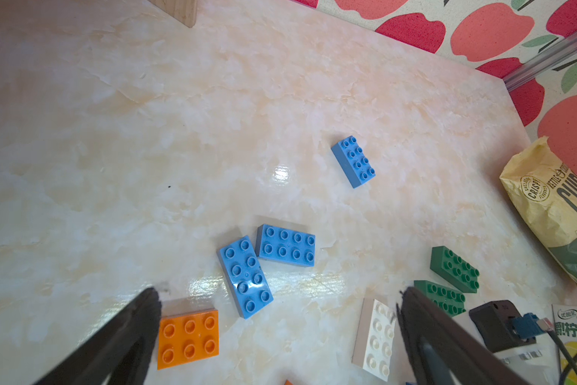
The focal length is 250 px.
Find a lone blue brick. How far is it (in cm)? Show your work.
Position in the image: (353, 161)
Edge pixels: (341, 140), (366, 182)
Size in the image = √((366 - 341)² + (182 - 140)²) = 49 px
Actual size ≈ 6.4 cm
Depth = focal length · actual size / size in the image = 250 · 6.4 / 49 = 32.7 cm
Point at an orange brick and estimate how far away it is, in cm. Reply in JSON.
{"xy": [188, 338], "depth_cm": 21.3}
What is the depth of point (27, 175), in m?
0.228
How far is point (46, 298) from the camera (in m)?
0.202
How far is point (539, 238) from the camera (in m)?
0.450
